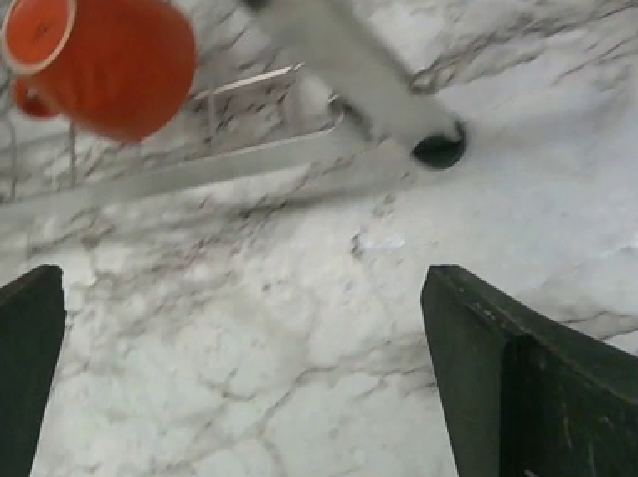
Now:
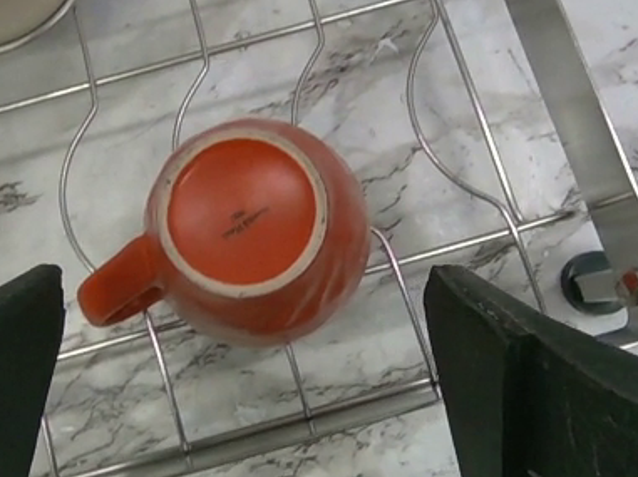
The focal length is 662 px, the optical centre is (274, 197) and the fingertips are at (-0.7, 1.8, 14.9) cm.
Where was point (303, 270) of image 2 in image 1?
[62, 47]
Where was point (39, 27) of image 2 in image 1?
out of view
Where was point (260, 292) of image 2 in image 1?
[45, 66]
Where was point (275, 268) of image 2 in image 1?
[51, 49]
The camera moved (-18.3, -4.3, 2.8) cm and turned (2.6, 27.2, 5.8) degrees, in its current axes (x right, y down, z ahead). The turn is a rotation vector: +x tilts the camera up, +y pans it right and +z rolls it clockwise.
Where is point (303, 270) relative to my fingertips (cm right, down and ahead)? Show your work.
In image 1: (62, 47)
Lens distortion: small
Corrected for the turn = (62, 47) rotated by (-2.6, -27.2, -5.8) degrees = (-402, 81)
Shift in x = -402 − 303 = -705 px
Pixels from centre = -402 − 274 = -676 px
Depth = (focal length × move right − pixels from centre × move ahead) / shift = (662 × (-18.3) − (-676) × 2.8) / (-705) = (-12114.6 − (-1892.8)) / (-705) = -10221.8 / (-705) = 14.5 cm
Right of the camera = (x − centre x) × depth / focal length = (303 − 274) × 14.5 / 662 = 0.6 cm
Down from the camera = (y − centre y) × depth / focal length = (270 − 197) × 14.5 / 662 = 1.6 cm
From the fingertips = (right, down, depth) − fingertips = (0.6, 1.6, 14.5) − (-0.7, 1.8, 14.9) = (1.3, -0.2, -0.4) cm
Would the fingertips close on that exact spot? yes
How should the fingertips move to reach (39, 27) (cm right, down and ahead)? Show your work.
In image 1: out of view, so can't triangulate
Depth by eye ≈ 21.3 cm
Right of the camera = (x − centre x) × depth / focal length = (39 − 274) × 21.3 / 662 = -7.6 cm
Down from the camera = (y − centre y) × depth / focal length = (27 − 197) × 21.3 / 662 = -5.5 cm
From the fingertips = (right, down, depth) − fingertips = (-7.6, -5.5, 21.3) − (-0.7, 1.8, 14.9) = (-6.9, -7.3, 6.4) cm
Would the fingertips close on that exact spot? no
